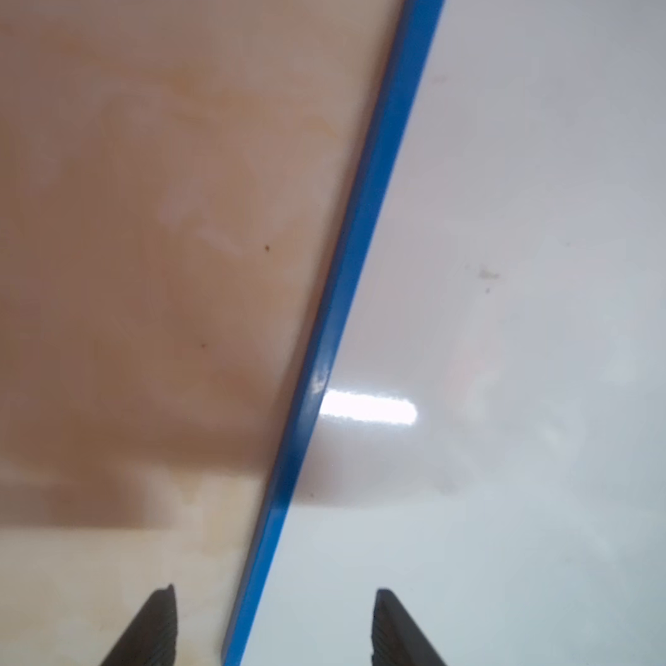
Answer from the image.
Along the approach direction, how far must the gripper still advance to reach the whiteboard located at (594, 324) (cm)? 3.6 cm
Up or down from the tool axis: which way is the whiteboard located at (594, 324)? up
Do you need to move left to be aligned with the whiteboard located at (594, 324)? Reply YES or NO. NO
